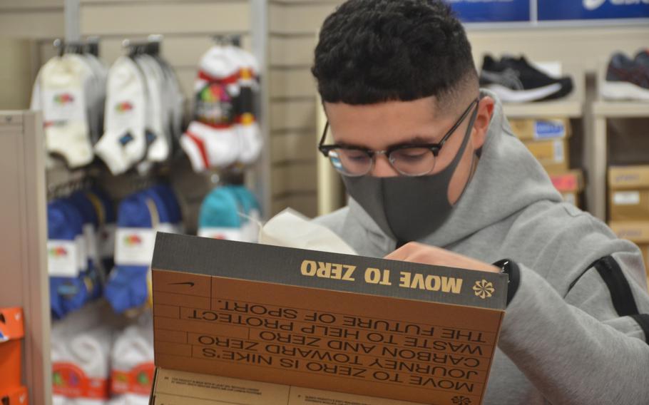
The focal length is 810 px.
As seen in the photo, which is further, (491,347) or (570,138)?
(570,138)

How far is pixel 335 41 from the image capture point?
1416 mm

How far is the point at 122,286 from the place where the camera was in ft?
12.3

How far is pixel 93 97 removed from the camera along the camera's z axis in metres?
3.79

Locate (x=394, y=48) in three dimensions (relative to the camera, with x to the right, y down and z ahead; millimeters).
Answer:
(116, -258, 1355)

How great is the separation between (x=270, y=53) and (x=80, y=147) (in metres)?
1.08

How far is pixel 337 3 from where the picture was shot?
173 inches

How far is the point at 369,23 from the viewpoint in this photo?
4.52 ft

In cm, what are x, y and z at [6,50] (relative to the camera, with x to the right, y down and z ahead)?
(-175, -84, 447)

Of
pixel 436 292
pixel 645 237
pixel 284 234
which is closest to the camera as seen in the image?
pixel 436 292

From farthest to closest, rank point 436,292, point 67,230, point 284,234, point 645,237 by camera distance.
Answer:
point 67,230 > point 645,237 > point 284,234 > point 436,292

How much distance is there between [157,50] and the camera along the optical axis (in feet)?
12.7

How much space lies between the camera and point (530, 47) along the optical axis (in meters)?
3.68

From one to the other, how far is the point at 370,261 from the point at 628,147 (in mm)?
2907

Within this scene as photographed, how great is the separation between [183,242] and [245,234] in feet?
9.63

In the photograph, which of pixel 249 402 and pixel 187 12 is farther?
pixel 187 12

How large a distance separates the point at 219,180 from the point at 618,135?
1878mm

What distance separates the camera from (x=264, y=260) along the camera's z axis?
91 cm

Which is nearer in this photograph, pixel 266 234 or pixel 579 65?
pixel 266 234

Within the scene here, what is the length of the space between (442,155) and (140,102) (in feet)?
8.28

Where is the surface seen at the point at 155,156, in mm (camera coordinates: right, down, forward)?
(-768, -208, 3670)

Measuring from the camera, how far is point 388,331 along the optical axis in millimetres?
902

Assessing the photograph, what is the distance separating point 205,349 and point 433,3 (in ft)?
2.60
